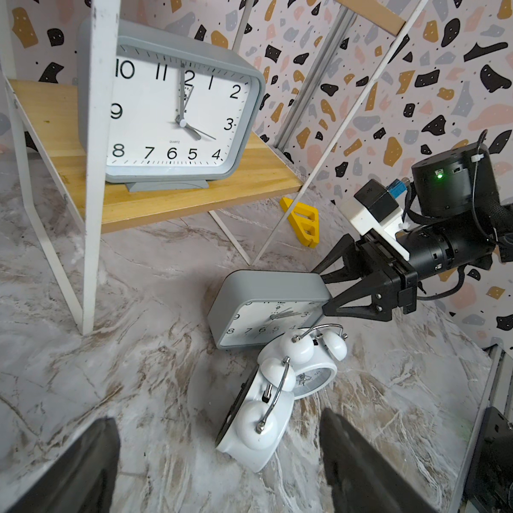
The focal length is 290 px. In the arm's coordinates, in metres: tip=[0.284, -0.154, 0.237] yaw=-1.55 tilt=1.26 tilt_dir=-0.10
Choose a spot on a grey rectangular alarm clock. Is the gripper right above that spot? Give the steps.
Grey rectangular alarm clock: pixel (187, 97)
Where the gripper would land: (127, 512)
Gap right in the image ≈ -0.035 m, after correcting for the viewing angle (in raw pixels, the point is right of the landing spot)
Gap up in the image ≈ 0.215 m
Image right, in the arm's axes = (cos(yaw), sin(yaw)) = (cos(-1.55), sin(-1.55)) = (0.021, -1.000)
Image up, in the arm's axes = (-sin(yaw), cos(yaw)) = (1.000, 0.021)
Move = gap right * image right + gap up * image up = -0.035 * (0.021, -1.000) + 0.215 * (1.000, 0.021) = (0.214, 0.040) m
Target = tip + move = (0.284, -0.154) + (0.214, 0.040) = (0.498, -0.114) m
Length of the move = sqrt(0.214^2 + 0.040^2) = 0.218 m
Lined up (within 0.02 m)? 0.218 >= 0.02, so no
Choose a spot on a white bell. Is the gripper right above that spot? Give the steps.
White bell: pixel (334, 343)
Where the gripper would land: (127, 512)
Gap right in the image ≈ 0.183 m
Gap up in the image ≈ 0.135 m
Image right, in the arm's axes = (cos(yaw), sin(yaw)) = (cos(-1.55), sin(-1.55)) = (0.021, -1.000)
Image up, in the arm's axes = (-sin(yaw), cos(yaw)) = (1.000, 0.021)
Move = gap right * image right + gap up * image up = 0.183 * (0.021, -1.000) + 0.135 * (1.000, 0.021) = (0.139, -0.180) m
Target = tip + move = (0.284, -0.154) + (0.139, -0.180) = (0.423, -0.334) m
Length of the move = sqrt(0.139^2 + (-0.180)^2) = 0.227 m
Lined up (within 0.02 m)? 0.227 >= 0.02, so no
